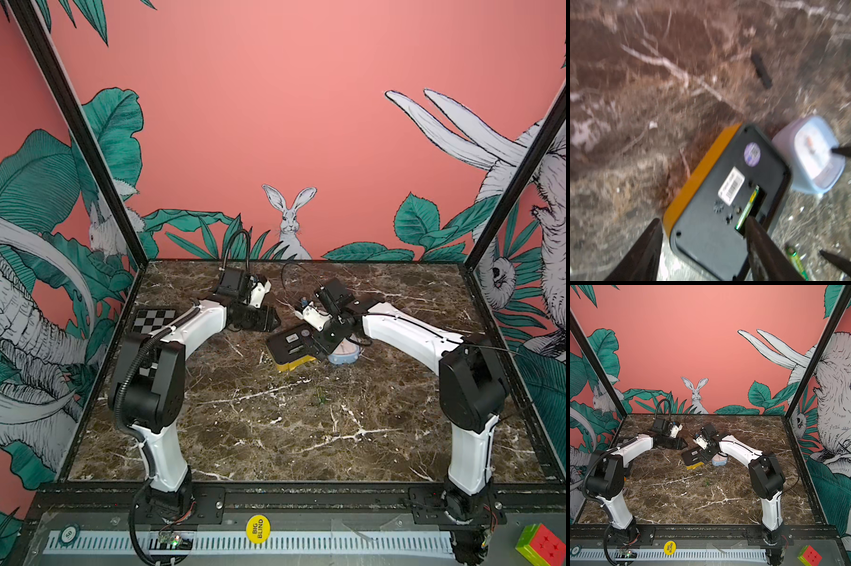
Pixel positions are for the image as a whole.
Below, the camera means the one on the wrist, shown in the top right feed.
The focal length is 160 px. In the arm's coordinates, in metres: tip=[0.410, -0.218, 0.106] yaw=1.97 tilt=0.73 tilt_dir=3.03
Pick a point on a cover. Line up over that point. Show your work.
Cover: at (761, 70)
Going straight down, the gripper lands at: (673, 198)
Offset right in the image: about 0.137 m
Offset up in the image: about 0.167 m
Image right, in the arm's axes = (cos(yaw), sin(yaw)) = (cos(1.97), sin(1.97)) = (-0.389, 0.921)
Image up, in the arm's axes = (-sin(yaw), cos(yaw)) = (-0.921, -0.389)
Move = offset right * image right + offset up * image up = 0.137 * (-0.389, 0.921) + 0.167 * (-0.921, -0.389) = (-0.207, 0.061) m
Target = tip + move = (0.410, -0.218) + (-0.207, 0.061) = (0.203, -0.157) m
Distance to move = sqrt((-0.207)^2 + 0.061^2) = 0.216 m
Lined up already (within 0.02 m)? 0.216 >= 0.02, so no
